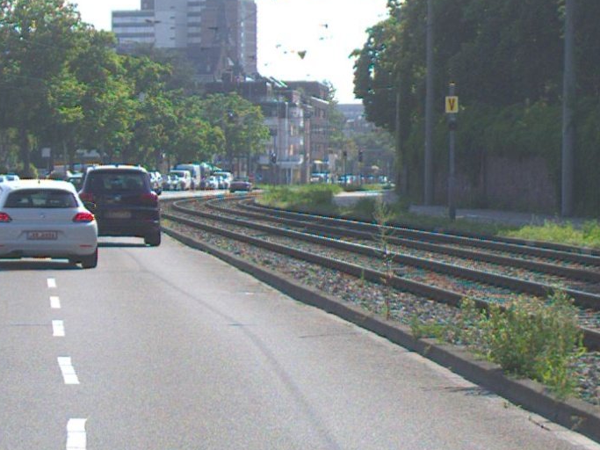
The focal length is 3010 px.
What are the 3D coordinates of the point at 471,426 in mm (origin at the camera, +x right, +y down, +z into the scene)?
(1015, 1189, 17948)

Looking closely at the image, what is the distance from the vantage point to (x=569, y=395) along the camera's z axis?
63.5 feet

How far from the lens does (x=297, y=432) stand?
57.6ft

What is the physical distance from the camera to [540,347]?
842 inches

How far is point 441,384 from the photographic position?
21048mm

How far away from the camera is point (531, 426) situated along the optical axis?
18.0 m

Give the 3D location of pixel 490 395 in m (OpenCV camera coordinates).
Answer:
(1.28, 1.14, 20.37)

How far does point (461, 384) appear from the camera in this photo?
21052mm

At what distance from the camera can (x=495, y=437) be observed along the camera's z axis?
17.3 m

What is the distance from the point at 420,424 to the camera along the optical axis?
1813 cm

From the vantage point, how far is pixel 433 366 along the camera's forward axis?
914 inches

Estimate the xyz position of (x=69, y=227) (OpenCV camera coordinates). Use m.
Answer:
(-3.52, 0.03, 45.85)
